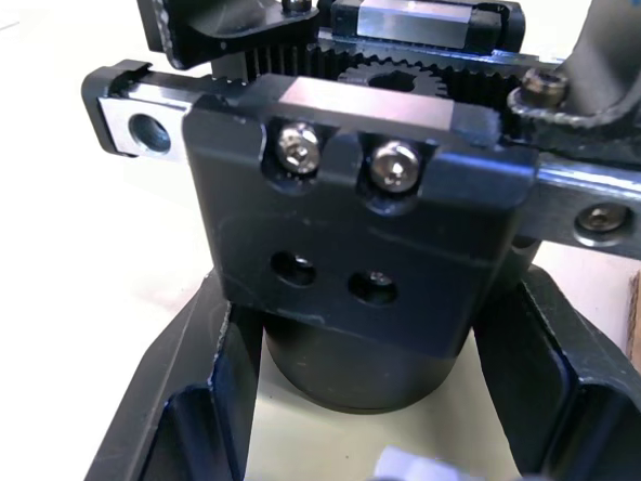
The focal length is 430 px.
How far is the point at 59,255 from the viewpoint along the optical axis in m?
0.13

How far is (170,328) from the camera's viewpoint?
0.07m

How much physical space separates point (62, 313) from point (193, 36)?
85mm

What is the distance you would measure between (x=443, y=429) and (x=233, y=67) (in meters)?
0.08

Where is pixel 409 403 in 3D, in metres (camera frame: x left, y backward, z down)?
(-0.019, -0.093, 0.035)

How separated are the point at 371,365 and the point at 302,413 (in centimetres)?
2.9

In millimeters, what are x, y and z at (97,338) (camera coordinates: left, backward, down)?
(55, -107, 24)

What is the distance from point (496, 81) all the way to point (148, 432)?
0.222ft

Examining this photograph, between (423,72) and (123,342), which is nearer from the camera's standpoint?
(423,72)

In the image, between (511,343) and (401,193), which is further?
(511,343)

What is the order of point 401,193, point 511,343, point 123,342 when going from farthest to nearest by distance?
1. point 123,342
2. point 511,343
3. point 401,193

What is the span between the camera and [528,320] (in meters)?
0.07

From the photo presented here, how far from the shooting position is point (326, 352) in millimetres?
74

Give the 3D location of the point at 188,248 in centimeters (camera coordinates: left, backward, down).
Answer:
(3.9, -12.8, 0.2)

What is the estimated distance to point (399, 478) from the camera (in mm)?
85

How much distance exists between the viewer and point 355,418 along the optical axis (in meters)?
0.09

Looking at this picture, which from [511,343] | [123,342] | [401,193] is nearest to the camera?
[401,193]

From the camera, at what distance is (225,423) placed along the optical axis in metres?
0.06

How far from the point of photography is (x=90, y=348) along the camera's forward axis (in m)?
0.10

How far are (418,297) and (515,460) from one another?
40mm

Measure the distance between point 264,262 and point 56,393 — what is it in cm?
7.3

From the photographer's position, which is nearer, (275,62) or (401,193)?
(401,193)

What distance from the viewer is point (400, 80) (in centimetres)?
6.1
